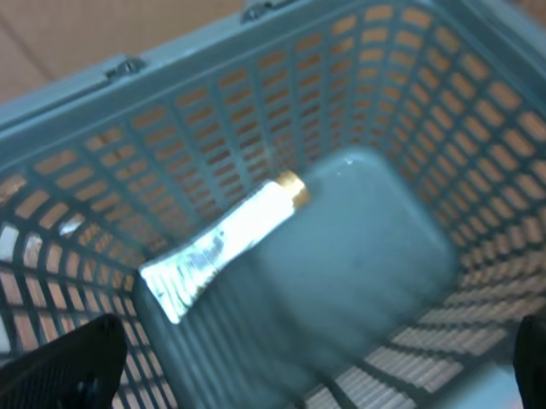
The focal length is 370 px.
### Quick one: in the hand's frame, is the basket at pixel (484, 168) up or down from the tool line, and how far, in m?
0.052 m down

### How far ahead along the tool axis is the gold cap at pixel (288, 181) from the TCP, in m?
Around 0.341 m

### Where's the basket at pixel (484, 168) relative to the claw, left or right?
Right

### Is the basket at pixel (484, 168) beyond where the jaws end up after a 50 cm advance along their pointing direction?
No

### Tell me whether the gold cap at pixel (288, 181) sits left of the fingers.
Yes

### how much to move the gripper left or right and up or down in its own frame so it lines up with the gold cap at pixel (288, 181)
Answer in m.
0.031 m left, then 0.097 m down

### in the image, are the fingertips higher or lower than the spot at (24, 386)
Higher

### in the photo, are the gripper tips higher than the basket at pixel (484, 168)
No

